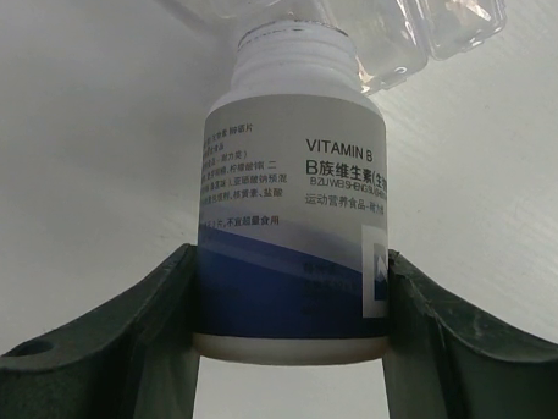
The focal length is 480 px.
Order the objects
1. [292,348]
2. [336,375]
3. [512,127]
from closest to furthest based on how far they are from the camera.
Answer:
[292,348] < [512,127] < [336,375]

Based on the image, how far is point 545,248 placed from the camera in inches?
8.65

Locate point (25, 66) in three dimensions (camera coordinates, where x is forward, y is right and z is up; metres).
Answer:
(0.171, -0.090, 0.051)

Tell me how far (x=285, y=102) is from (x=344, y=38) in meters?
0.03

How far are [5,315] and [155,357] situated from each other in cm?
14.5

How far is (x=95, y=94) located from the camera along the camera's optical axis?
177 mm

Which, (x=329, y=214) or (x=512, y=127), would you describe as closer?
(x=329, y=214)

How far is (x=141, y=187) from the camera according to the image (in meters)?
0.19

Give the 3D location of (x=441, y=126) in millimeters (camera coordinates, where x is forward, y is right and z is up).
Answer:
(193, 67, 34)

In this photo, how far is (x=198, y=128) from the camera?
0.18 metres

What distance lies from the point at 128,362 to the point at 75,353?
0.01 meters

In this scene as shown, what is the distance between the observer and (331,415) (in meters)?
0.24

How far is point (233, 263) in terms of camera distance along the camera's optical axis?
0.11 metres

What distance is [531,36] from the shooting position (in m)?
0.18

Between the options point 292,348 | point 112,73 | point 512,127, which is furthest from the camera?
point 512,127

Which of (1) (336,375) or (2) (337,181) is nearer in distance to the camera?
(2) (337,181)

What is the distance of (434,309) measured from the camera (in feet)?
0.30

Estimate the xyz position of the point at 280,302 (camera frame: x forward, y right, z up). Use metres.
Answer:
(0.103, 0.000, -0.020)

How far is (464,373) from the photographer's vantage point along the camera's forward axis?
6.6 cm

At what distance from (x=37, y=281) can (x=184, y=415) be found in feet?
0.38

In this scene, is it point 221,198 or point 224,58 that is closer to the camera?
point 221,198

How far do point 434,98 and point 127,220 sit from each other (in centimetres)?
13.3

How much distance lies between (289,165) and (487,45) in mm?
123
